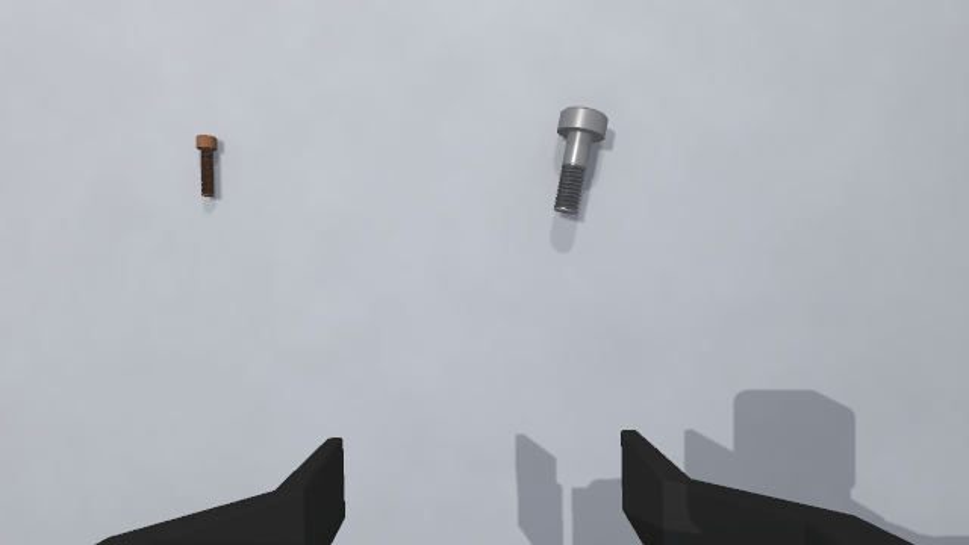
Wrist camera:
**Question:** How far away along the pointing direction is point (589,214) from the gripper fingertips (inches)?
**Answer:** Approximately 5.0in

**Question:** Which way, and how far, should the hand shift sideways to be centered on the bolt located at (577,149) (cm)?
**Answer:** Right by 4.5cm

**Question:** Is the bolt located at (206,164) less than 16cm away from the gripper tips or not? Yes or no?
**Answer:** No

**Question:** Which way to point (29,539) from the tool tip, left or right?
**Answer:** Left

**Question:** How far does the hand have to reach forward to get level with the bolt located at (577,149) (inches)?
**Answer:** Approximately 4.4in

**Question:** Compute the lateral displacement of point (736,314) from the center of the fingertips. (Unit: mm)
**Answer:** Right by 127mm

